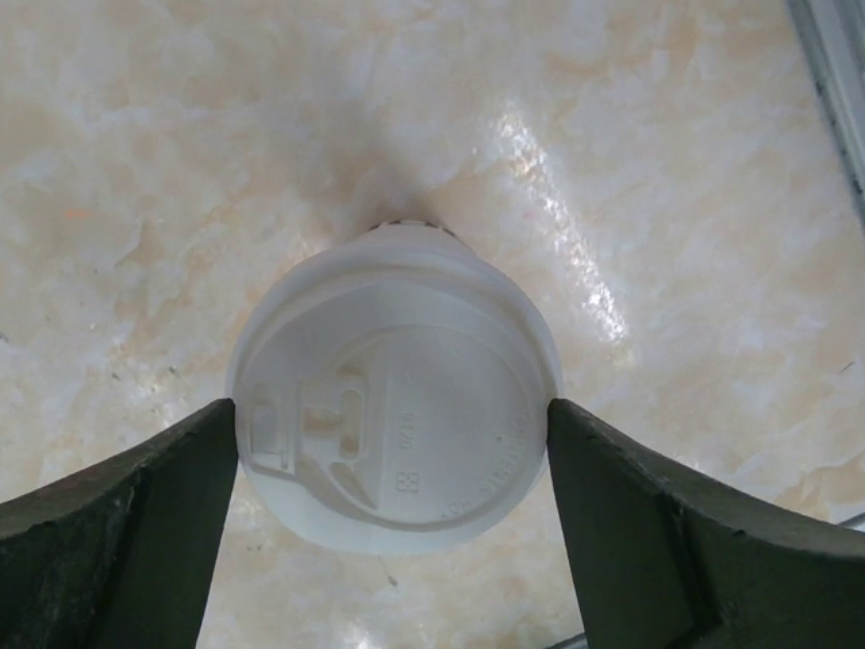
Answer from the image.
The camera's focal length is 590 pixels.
1. how wide would u say the white lid is
8.2 cm.
